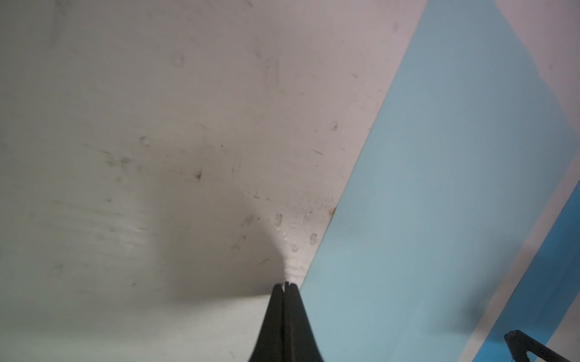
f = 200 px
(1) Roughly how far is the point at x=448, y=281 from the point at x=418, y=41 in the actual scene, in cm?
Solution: Approx. 15.4 cm.
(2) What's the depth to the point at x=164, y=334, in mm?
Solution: Approx. 86 mm.
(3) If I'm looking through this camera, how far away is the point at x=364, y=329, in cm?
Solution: Approx. 13.2 cm.
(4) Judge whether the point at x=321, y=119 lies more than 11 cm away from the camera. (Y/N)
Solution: N.
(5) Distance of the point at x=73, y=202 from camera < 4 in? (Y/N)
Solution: Y.
